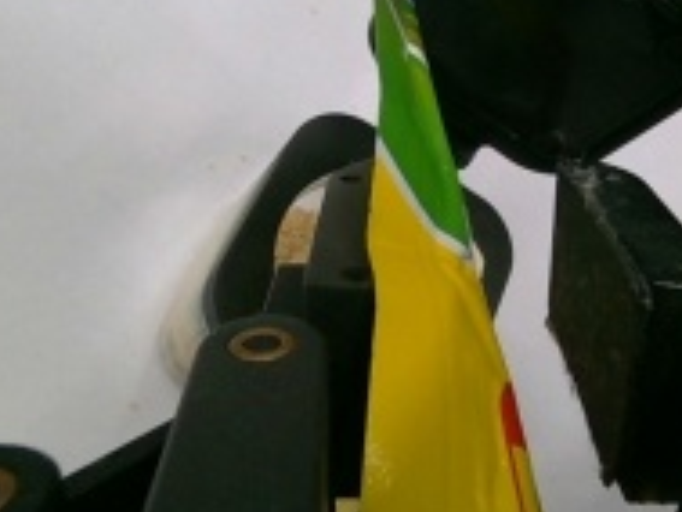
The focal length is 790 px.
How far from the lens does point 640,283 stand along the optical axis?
3.01 inches

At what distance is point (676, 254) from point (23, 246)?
22.2 centimetres

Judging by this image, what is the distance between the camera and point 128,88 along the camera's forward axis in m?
0.281

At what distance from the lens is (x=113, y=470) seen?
0.074 meters

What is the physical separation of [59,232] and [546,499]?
20.4cm

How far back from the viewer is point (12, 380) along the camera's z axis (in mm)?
246

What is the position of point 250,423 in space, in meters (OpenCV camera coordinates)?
(-0.007, 0.014, 0.065)

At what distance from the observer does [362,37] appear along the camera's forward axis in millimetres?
323

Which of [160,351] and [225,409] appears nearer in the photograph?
[225,409]

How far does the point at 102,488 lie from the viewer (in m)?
0.072

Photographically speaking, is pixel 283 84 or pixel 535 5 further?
pixel 283 84

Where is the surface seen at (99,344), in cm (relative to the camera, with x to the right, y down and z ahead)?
(-7.6, 2.8, 25.8)

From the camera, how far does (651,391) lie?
0.079 metres

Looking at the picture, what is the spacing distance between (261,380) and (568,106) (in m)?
0.154

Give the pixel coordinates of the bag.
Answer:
[431, 391]

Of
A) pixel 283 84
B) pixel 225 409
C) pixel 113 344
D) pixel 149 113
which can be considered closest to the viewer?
pixel 225 409

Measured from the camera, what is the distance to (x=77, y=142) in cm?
27.0

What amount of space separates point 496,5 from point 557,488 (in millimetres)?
202
